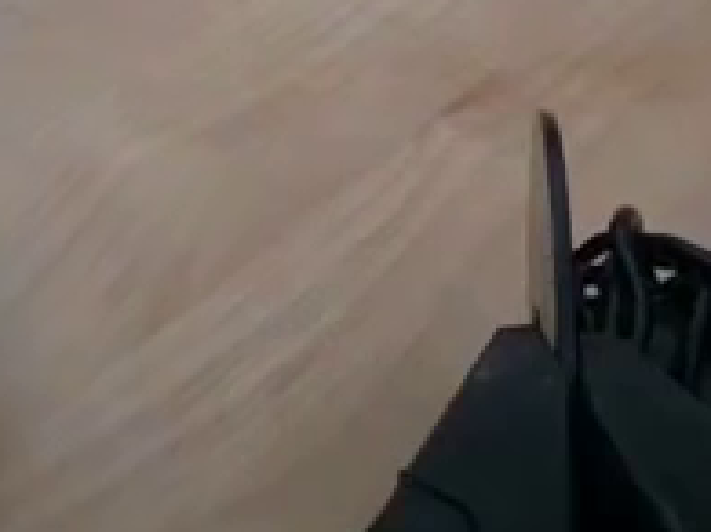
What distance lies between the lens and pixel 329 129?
201 millimetres

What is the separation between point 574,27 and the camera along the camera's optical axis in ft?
0.729

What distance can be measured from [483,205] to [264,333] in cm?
4.3

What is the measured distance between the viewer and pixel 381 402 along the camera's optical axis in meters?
0.170

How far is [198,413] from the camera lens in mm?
167

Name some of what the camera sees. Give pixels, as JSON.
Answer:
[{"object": "cord", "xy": [701, 311]}]

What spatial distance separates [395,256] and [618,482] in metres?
0.106

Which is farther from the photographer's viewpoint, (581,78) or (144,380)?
(581,78)

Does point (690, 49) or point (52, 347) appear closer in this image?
point (52, 347)

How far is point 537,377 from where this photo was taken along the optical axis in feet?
0.311

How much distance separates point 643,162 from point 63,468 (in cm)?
10.7

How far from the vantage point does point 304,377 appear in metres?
0.171

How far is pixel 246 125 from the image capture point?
0.657ft

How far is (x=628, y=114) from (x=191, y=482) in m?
0.103

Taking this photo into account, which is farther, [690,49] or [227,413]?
[690,49]

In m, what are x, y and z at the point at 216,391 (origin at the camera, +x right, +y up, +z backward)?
(-0.019, -0.017, -0.169)

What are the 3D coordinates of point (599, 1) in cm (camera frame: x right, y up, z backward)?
(4.9, 5.2, -22.8)

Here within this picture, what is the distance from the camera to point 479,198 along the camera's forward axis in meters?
0.194
